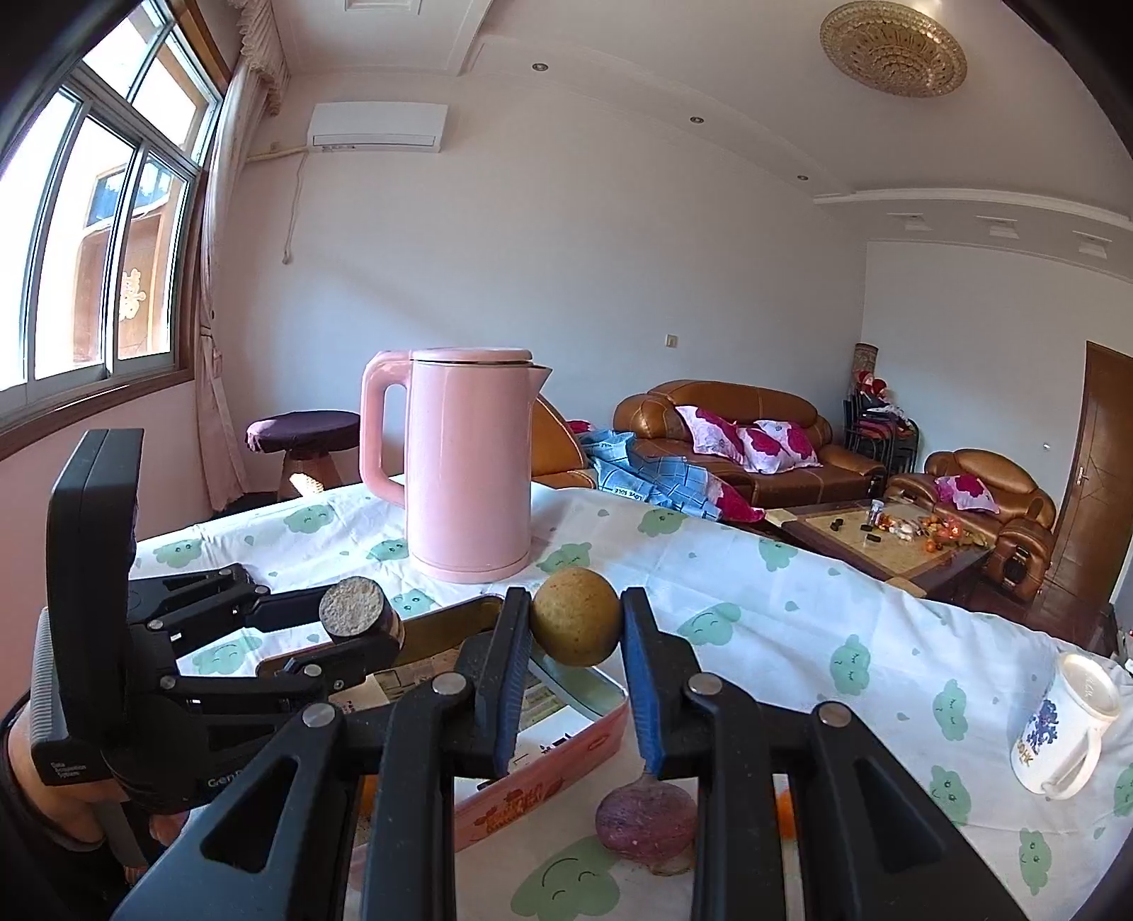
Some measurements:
### Express the location of the kettle relative to the camera as a 3D vector in inches, with the axes being x right, y down, z forward.
-3.9, 0.2, 16.0

